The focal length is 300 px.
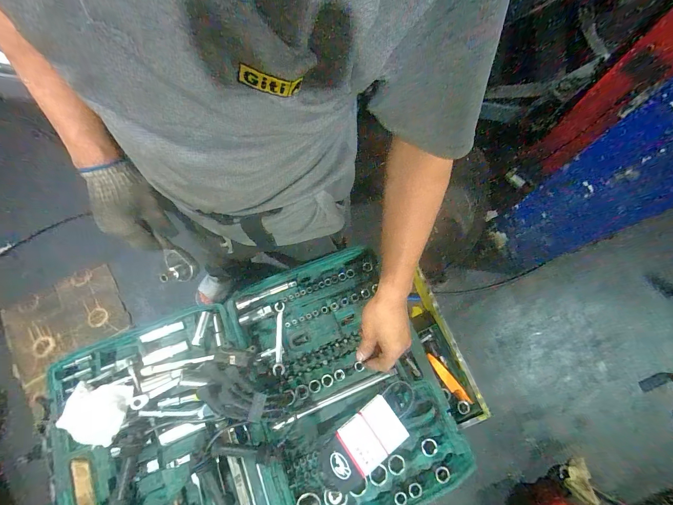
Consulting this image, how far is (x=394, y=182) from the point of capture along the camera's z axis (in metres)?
0.434

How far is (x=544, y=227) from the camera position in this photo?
116.2 centimetres

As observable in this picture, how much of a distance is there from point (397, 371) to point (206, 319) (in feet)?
1.258

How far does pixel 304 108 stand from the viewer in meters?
0.257

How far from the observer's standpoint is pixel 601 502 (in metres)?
1.126

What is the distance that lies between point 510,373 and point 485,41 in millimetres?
1571

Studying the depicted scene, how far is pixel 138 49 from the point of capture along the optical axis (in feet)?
0.707

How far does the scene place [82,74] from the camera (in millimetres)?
257

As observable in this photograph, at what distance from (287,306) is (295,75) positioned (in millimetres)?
457

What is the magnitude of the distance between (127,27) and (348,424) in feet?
1.906

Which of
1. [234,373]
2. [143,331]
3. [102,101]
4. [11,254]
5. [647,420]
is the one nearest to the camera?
[102,101]

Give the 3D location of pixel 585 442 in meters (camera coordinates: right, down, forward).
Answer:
(1.015, 0.777, 1.229)

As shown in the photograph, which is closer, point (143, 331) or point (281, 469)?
point (281, 469)

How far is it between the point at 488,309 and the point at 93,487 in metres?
1.591

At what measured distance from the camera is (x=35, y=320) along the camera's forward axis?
1.342 metres

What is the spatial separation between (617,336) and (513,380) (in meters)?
0.467

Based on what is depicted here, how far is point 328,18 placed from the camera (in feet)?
0.659

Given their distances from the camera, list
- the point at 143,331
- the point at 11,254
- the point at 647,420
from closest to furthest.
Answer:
the point at 143,331 < the point at 647,420 < the point at 11,254

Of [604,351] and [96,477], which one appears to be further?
[604,351]

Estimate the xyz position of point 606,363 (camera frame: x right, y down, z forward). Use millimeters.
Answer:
(1159, 479, 1294)

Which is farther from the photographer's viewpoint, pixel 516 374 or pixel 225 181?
pixel 516 374

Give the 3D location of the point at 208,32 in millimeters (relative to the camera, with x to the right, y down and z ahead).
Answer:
(-83, -144, 196)

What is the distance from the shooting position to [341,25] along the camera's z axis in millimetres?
205
